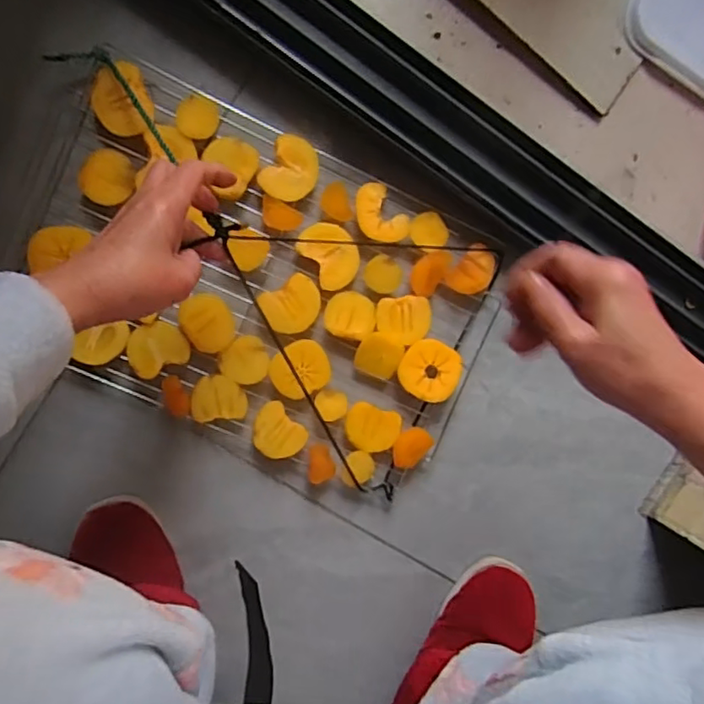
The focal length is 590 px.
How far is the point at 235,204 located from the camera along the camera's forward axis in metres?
0.560

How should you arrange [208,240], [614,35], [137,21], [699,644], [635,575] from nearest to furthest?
[699,644], [208,240], [137,21], [614,35], [635,575]

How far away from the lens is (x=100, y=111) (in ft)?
1.736

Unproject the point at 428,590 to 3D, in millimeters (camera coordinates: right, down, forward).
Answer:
(83, 259, 638)

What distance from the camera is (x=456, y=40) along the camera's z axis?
1.960 feet

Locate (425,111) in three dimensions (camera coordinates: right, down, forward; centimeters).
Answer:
(7.0, -22.7, 55.4)

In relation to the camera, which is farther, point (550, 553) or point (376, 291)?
point (550, 553)

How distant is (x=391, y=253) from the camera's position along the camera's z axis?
57.2cm

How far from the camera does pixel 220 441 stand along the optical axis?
22.82 inches

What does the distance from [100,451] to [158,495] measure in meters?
0.072

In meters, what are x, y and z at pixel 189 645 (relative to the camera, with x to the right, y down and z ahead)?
(-0.085, 0.153, 0.305)

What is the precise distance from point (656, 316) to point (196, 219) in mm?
323

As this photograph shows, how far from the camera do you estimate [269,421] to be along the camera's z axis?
22.40 inches

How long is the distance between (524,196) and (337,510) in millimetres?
367

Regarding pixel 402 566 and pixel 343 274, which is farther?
pixel 402 566

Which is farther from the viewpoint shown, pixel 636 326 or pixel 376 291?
pixel 376 291

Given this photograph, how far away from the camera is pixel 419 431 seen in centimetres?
58.7

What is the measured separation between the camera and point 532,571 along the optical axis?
652 millimetres

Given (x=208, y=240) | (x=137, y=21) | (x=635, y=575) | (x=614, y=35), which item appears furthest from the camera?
(x=635, y=575)

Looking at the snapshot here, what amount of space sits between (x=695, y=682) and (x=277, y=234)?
0.460 m

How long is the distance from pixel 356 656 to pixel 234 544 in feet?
0.626

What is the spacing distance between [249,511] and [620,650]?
37.5cm

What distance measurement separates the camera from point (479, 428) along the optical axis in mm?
618
